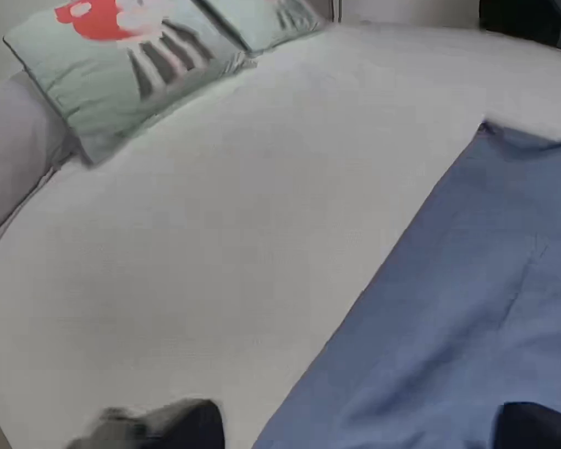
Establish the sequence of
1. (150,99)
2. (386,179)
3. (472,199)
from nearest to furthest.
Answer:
(472,199), (386,179), (150,99)

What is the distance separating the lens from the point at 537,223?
19.1cm

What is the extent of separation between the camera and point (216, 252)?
0.797ft

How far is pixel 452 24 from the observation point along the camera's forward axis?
1947 millimetres

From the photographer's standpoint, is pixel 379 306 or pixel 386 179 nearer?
pixel 379 306

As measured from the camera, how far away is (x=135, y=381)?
17.5 cm

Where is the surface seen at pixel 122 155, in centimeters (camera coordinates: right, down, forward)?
(-24.3, -10.7, 44.3)

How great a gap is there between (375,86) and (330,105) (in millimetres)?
103

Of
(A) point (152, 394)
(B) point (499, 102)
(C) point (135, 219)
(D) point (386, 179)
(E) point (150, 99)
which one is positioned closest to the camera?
(A) point (152, 394)

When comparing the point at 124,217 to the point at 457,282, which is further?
the point at 124,217

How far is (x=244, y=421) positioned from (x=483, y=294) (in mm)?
160

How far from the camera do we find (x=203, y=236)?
0.856 ft

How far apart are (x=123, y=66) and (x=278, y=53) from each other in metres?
0.41

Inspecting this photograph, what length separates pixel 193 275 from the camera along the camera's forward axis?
0.23m

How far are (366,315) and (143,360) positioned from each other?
0.487 ft

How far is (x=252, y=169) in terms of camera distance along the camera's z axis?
32.0 cm

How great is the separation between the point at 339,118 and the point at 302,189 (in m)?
0.15

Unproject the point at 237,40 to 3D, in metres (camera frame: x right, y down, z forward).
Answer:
(-0.144, -0.507, 0.791)

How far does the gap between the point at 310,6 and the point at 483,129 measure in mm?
917

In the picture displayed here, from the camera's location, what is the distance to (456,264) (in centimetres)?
18.2

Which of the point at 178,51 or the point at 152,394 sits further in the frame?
the point at 178,51

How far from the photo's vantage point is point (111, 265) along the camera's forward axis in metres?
0.26

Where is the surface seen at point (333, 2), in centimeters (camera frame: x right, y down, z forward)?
(30.3, -185.3, 218.9)
